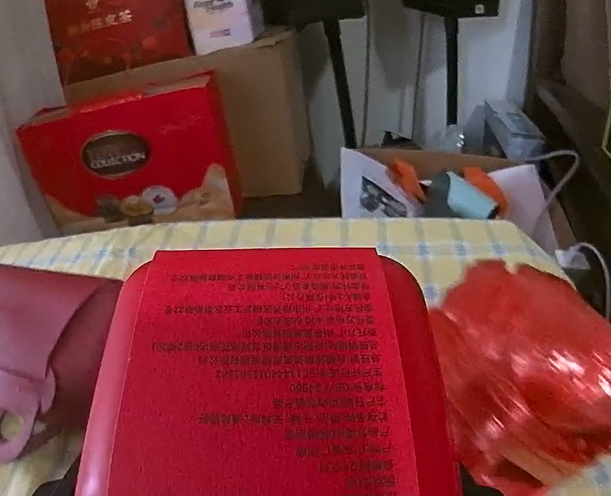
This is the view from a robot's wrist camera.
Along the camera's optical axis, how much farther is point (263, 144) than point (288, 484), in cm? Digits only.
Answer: 64.7
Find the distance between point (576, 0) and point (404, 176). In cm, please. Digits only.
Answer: 56.6
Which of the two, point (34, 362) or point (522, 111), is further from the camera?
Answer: point (522, 111)
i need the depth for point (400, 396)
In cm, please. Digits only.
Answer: 8.2
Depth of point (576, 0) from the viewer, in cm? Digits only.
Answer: 70.2
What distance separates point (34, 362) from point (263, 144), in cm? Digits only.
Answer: 56.2
